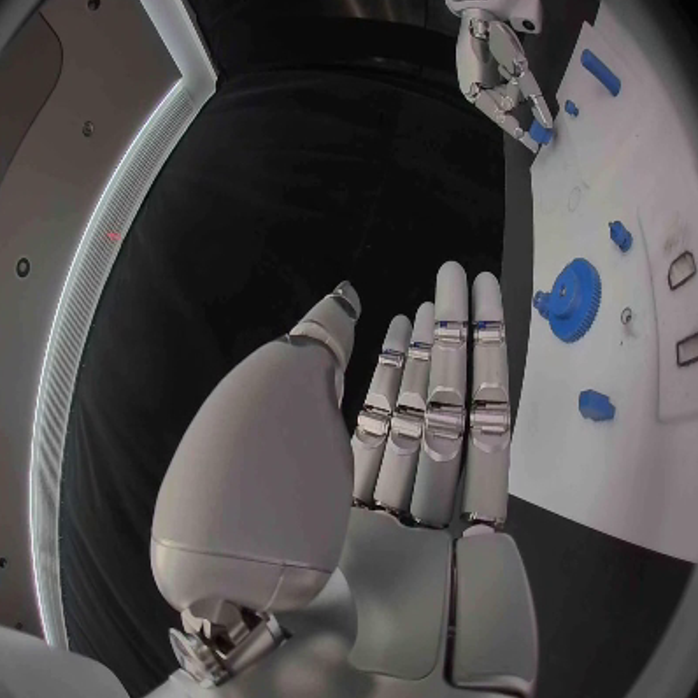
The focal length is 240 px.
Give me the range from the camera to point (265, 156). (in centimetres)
69.5

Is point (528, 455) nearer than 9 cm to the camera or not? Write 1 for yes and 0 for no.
0

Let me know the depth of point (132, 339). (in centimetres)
59.8

